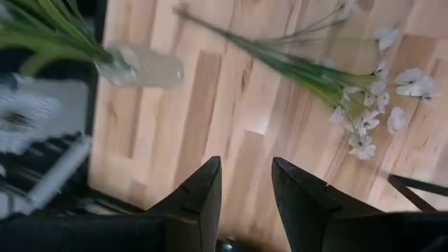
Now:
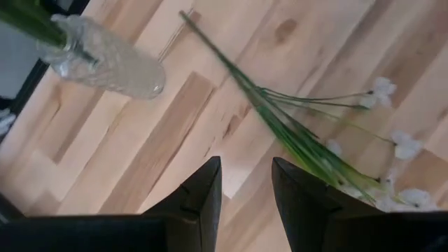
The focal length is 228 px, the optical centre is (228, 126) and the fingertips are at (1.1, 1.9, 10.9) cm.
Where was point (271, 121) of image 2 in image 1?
[273, 63]
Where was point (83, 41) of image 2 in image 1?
[123, 57]
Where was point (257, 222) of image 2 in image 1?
[288, 152]
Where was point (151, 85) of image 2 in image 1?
[174, 74]
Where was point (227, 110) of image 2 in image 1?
[237, 69]
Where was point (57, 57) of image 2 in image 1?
[112, 73]
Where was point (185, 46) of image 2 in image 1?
[187, 34]
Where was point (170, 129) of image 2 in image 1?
[200, 101]
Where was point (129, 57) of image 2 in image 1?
[154, 58]
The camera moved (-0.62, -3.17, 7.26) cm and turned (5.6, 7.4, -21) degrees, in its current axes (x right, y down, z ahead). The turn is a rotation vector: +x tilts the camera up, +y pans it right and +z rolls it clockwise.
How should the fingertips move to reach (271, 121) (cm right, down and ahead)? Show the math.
Match in image 1: (273, 63)
Lens distortion: small
Without the rotation = (273, 63) rotated by (-5.6, -7.4, 21) degrees = (258, 101)
Shift in y = 101 - 121 = -20 px
Pixels from centre = 101 - 126 = -25 px
Depth = (focal length * move down - pixels from centre * move ahead) / shift = (228 * (-3.17) - (-25) * 7.26) / (-20) = (-722.76 - (-181.5)) / (-20) = -541.26 / (-20) = 27.1 cm
Right of the camera = (x - centre x) * depth / focal length = (271 - 228) * 27.1 / 228 = 5.1 cm
Down from the camera = (y - centre y) * depth / focal length = (121 - 126) * 27.1 / 228 = -0.6 cm
Offset = (right, down, depth) - fingertips = (5.1, -0.6, 27.1) - (1.1, 1.9, 10.9) = (4.0, -2.5, 16.2) cm
If I closed now, would that point be between the fingertips? no
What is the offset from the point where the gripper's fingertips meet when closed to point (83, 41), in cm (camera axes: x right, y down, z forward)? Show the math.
Match in image 1: (123, 57)
Lens distortion: small
Without the rotation = (123, 57) rotated by (-5.6, -7.4, 21) degrees = (119, 38)
Shift in x = 119 - 83 = 36 px
Pixels from centre = 119 - 228 = -109 px
Depth = (focal length * move right - pixels from centre * move ahead) / shift = (228 * (-0.62) - (-109) * 7.26) / 36 = (-141.36 - (-791.34)) / 36 = 649.98 / 36 = 18.1 cm
Right of the camera ≈ -11.7 cm
Down from the camera ≈ -6.8 cm
Offset = (right, down, depth) - fingertips = (-11.7, -6.8, 18.1) - (1.1, 1.9, 10.9) = (-12.8, -8.7, 7.2) cm
If I closed now, would that point be between the fingertips? no
